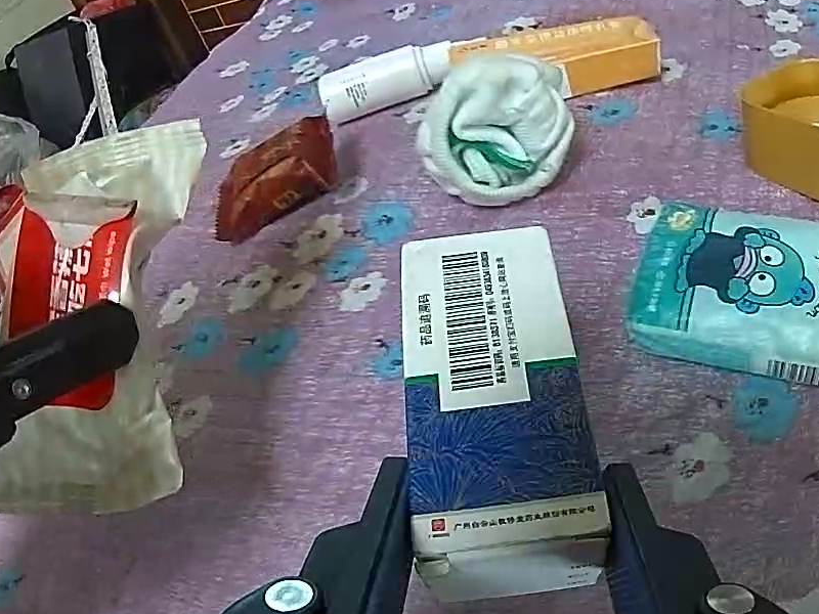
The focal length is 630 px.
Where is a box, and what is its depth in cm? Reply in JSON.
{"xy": [505, 492], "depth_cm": 10.5}
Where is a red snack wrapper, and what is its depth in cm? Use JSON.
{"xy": [289, 169], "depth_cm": 27.4}
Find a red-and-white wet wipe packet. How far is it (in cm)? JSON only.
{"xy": [95, 206], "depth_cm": 15.4}
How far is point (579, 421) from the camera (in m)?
0.11
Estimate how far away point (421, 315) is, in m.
0.13
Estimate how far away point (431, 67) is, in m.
0.32
